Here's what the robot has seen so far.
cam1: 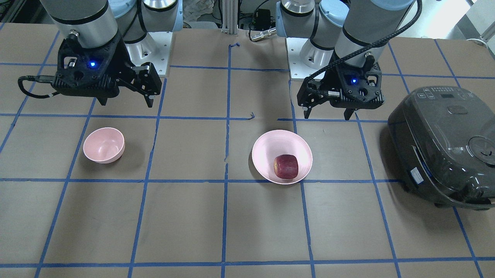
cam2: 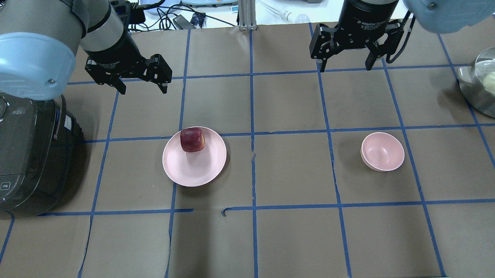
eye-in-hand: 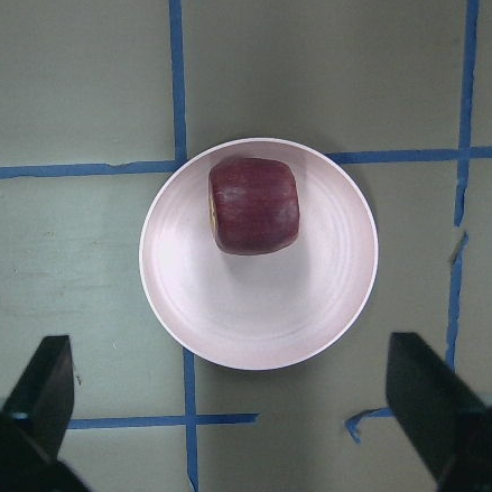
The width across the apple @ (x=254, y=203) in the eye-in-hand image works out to 7 centimetres.
